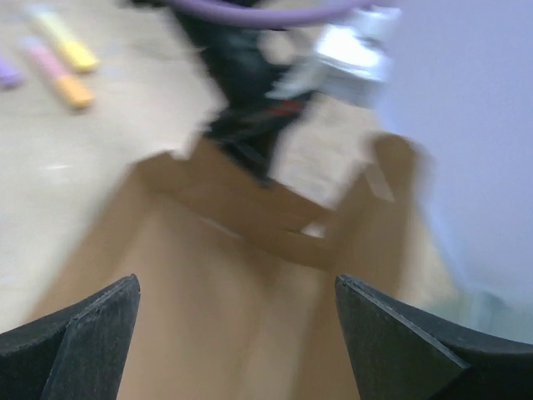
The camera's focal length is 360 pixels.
- In the camera's view, which way, right or left, should the orange highlighter at (70, 87) be pushed to move it away from the gripper?
= left
- If the two vertical halves of the frame changed places, would the orange highlighter at (70, 87) be found to the left of the centre line?
= no
